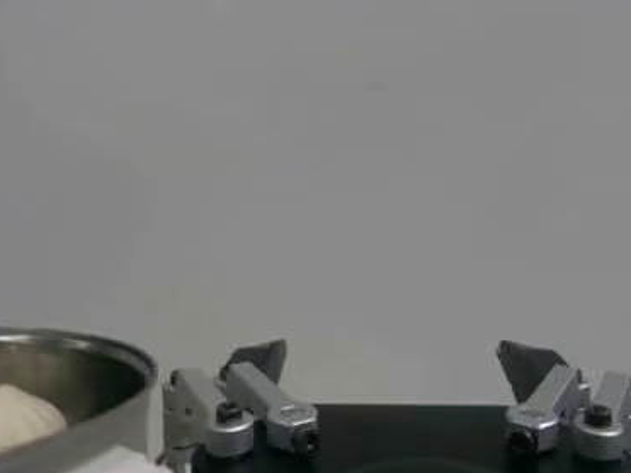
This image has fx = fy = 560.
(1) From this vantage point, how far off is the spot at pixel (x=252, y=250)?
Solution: 24.7 inches.
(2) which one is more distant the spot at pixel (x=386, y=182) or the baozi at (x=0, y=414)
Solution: The spot at pixel (x=386, y=182).
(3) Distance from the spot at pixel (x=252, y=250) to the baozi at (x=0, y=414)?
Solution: 11.6 inches.
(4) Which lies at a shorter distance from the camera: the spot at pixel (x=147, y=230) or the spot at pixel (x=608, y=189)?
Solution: The spot at pixel (x=608, y=189).
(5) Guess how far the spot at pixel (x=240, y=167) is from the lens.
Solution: 25.0 inches.
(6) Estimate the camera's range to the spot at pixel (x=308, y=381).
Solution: 23.3 inches.
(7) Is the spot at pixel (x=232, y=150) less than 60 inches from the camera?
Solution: Yes.
